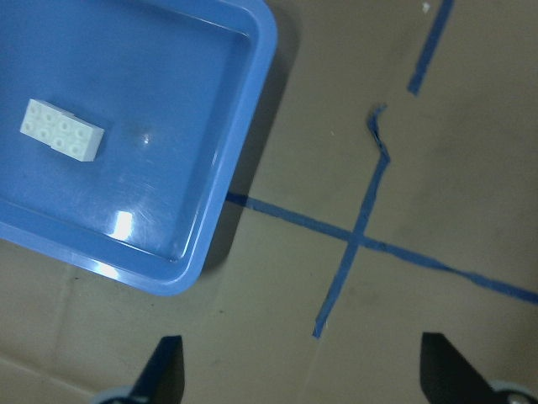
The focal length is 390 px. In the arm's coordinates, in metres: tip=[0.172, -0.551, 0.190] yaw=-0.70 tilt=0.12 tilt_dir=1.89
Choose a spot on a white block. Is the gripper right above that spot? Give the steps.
White block: at (51, 125)
Where the gripper would land: (307, 254)
Offset right in the image ~ -0.223 m
Offset up in the image ~ 0.122 m
Image right, in the arm's axes = (cos(yaw), sin(yaw)) = (cos(-0.70), sin(-0.70)) = (0.765, -0.644)
Image up, in the arm's axes = (-sin(yaw), cos(yaw)) = (0.644, 0.765)
Move = offset right * image right + offset up * image up = -0.223 * (0.765, -0.644) + 0.122 * (0.644, 0.765) = (-0.092, 0.237) m
New position = tip + move = (0.172, -0.551) + (-0.092, 0.237) = (0.080, -0.314) m
Distance to move = sqrt((-0.092)**2 + 0.237**2) = 0.254 m
Lined up (within 0.02 m)? 0.254 >= 0.02, so no
